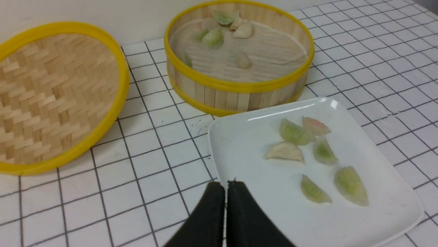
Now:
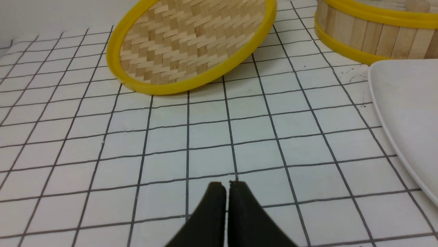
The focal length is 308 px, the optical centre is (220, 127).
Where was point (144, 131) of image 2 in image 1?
[18, 220]
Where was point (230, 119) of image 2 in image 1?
[102, 191]
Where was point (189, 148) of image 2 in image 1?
[67, 231]
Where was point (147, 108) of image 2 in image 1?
[17, 192]
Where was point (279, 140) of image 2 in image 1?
[146, 205]
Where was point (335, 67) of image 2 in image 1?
[186, 120]
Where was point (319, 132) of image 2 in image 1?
[177, 190]
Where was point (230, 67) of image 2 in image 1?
[94, 142]
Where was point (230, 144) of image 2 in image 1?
[105, 218]
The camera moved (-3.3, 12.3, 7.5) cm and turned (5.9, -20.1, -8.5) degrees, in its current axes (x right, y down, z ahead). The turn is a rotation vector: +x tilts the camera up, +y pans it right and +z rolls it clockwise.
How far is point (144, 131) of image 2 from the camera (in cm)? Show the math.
In image 1: (18, 220)
Lens distortion: small
Corrected for the turn = (18, 220) rotated by (-5.9, 20.1, 8.5) degrees = (133, 219)
Shift in y = 219 − 131 = 88 px
Pixels from centre = 219 − 127 = 92 px
Depth = (focal length × move down − pixels from centre × move ahead) ÷ shift = (308 × 12.3 − 92 × 7.5) ÷ 88 = (3788.4 − 690) ÷ 88 = 3098.4 ÷ 88 = 35.2 cm
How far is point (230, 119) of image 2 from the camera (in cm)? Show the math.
In image 1: (102, 191)
Lens distortion: small
Corrected for the turn = (102, 191) rotated by (-5.9, 20.1, 8.5) degrees = (204, 210)
Shift in y = 210 − 119 = 91 px
Pixels from centre = 210 − 127 = 83 px
Depth = (focal length × move down − pixels from centre × move ahead) ÷ shift = (308 × 12.3 − 83 × 7.5) ÷ 91 = (3788.4 − 622.5) ÷ 91 = 3165.9 ÷ 91 = 34.8 cm
